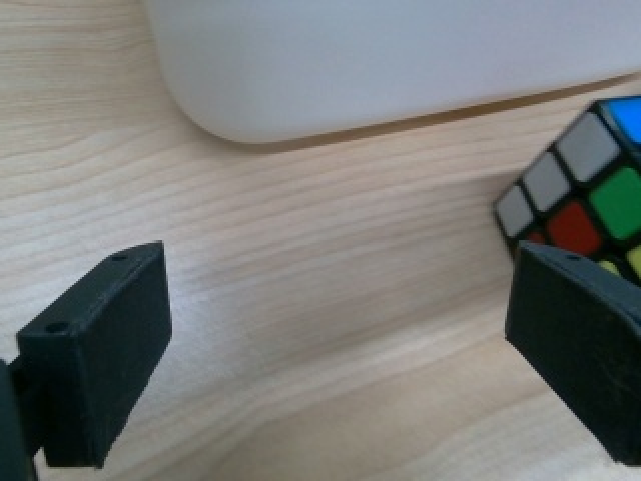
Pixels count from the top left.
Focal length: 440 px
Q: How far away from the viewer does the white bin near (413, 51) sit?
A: around 14.1cm
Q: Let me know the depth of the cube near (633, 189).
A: around 11.3cm
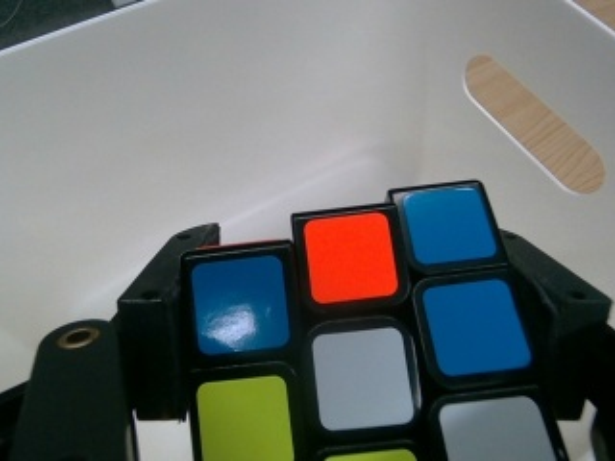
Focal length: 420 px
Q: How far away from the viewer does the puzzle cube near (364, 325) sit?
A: around 7.5cm
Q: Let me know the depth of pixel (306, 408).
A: around 7.0cm
